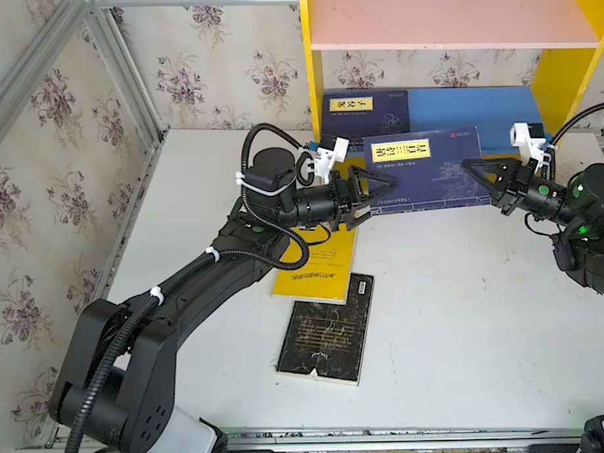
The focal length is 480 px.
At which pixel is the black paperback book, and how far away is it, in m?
(323, 340), 0.866 m
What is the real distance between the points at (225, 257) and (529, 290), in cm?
64.7
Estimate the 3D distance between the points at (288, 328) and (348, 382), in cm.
14.8
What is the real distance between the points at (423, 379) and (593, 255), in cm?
37.7
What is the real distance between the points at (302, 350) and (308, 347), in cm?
1.1
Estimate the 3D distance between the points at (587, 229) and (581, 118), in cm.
17.8
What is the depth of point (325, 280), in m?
0.938
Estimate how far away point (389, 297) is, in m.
0.943
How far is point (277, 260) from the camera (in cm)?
65.4
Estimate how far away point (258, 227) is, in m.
0.653
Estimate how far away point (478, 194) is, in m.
0.737
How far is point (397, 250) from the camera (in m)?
1.003
